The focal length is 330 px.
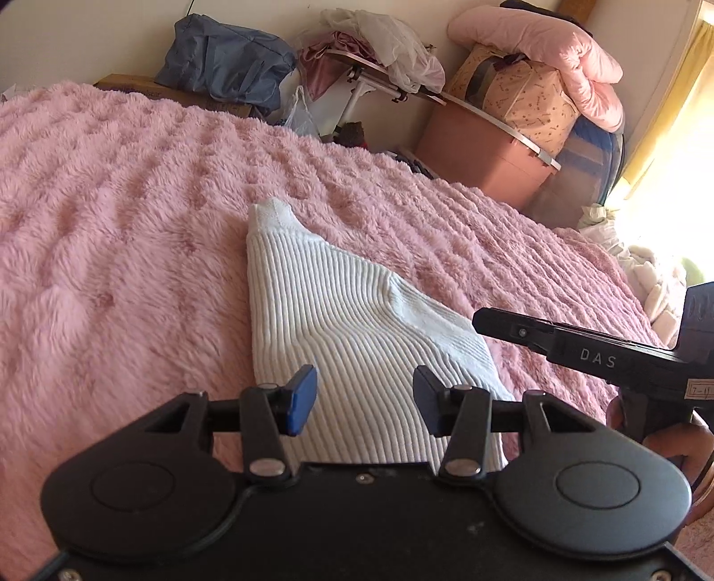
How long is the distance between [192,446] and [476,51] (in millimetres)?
1673

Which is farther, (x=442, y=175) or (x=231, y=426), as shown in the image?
(x=442, y=175)

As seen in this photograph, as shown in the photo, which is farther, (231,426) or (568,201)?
(568,201)

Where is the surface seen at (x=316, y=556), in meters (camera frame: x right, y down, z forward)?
(-0.008, 0.042, 0.040)

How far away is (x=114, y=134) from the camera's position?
339 millimetres

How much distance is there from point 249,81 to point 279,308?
3.775ft

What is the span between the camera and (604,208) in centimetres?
117.6

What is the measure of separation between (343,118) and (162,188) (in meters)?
1.165

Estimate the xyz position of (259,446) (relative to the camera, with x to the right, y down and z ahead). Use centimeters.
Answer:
(-2.4, 3.4, 6.5)

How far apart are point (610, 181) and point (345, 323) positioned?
1.539 m

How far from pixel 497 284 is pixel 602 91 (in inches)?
49.13

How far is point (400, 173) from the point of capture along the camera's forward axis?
2.443 ft

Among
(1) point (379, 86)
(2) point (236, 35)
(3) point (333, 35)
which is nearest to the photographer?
(2) point (236, 35)

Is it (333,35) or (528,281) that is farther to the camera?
(333,35)

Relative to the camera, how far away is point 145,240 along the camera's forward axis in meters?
0.244

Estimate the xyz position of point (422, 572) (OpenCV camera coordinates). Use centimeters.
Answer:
(0.8, 4.3, 3.7)

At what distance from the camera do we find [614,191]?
118.2cm

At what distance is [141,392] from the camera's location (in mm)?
162

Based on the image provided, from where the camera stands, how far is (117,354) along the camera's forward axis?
0.551 ft

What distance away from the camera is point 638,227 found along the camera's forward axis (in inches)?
44.99

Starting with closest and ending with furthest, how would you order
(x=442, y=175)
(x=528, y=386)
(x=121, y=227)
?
(x=121, y=227)
(x=528, y=386)
(x=442, y=175)

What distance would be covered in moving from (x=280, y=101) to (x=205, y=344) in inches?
52.10

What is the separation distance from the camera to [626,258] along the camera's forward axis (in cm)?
108.5
